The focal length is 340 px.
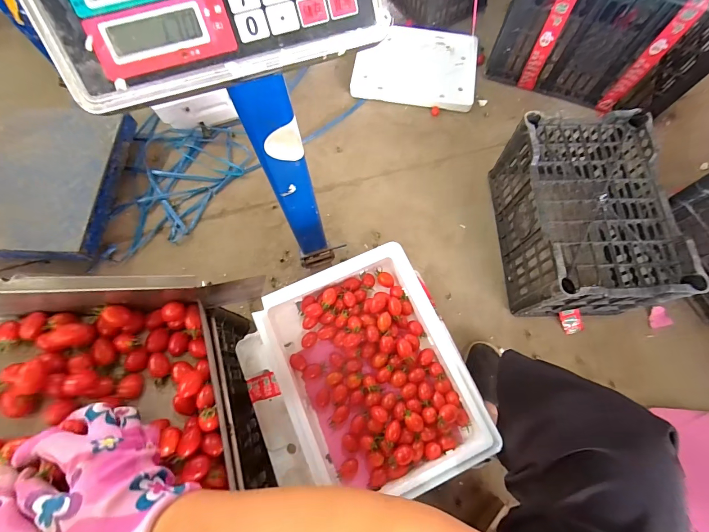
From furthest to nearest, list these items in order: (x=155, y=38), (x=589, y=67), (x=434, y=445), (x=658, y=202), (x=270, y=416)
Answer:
(x=589, y=67), (x=658, y=202), (x=270, y=416), (x=434, y=445), (x=155, y=38)

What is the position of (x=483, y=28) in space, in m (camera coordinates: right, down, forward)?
(0.410, -0.750, 1.077)

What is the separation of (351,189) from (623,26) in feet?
2.285

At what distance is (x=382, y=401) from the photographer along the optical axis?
51.8cm

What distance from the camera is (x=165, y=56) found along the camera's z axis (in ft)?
0.817

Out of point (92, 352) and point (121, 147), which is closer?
point (92, 352)

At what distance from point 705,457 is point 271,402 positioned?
2.761 feet

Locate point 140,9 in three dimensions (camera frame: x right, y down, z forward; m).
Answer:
(-0.147, -0.176, 0.238)

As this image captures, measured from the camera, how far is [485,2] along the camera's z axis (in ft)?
3.385

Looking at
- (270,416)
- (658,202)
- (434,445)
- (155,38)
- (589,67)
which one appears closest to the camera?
(155,38)

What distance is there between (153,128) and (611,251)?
1.150m

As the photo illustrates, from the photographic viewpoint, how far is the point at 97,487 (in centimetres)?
26.5

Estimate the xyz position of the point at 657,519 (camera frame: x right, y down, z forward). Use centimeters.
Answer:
(27.1, 22.6, 29.6)

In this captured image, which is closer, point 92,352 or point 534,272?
point 92,352

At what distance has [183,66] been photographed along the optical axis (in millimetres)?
253

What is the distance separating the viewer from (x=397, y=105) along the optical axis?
970mm

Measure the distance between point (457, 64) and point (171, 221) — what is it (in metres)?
0.903

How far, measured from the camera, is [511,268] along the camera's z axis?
0.795 meters

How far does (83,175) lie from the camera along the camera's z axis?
0.824 meters

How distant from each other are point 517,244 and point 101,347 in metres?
0.771

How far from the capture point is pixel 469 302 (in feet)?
2.636

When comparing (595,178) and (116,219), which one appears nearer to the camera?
(595,178)

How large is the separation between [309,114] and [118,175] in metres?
0.512
